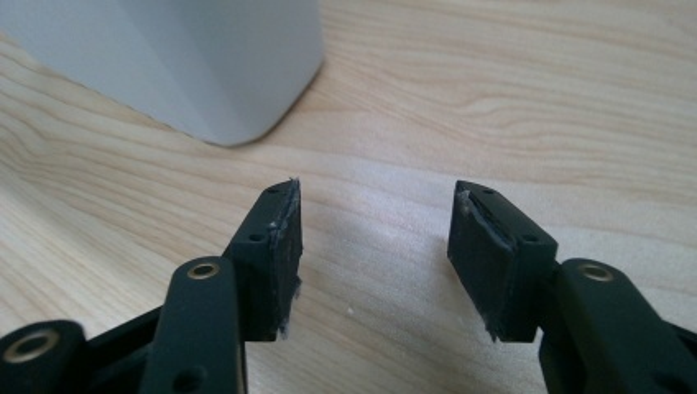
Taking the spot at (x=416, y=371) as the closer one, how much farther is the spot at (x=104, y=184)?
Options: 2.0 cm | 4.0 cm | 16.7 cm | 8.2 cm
4.0 cm
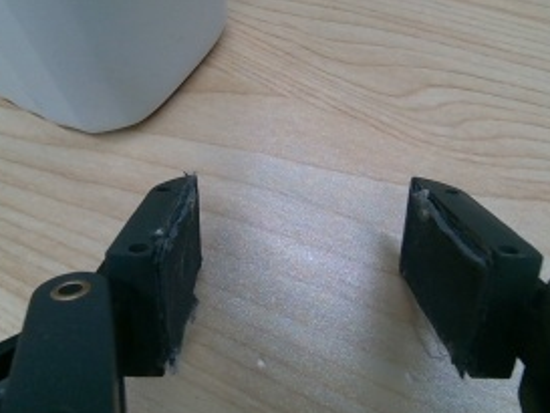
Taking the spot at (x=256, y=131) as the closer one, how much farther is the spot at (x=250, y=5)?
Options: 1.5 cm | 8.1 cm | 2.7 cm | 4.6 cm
2.7 cm
